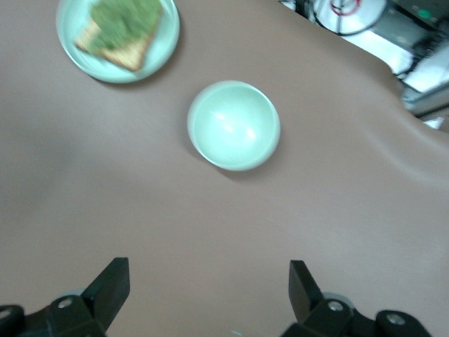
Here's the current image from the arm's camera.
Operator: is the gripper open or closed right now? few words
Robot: Open, jaws wide apart
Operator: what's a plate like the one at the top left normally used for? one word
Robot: Serving
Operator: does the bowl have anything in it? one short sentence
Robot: The bowl is empty.
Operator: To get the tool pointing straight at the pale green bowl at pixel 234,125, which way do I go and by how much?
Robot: The alignment correction needed for the pale green bowl at pixel 234,125 in the end effector's frame is 23 mm right and 113 mm up.
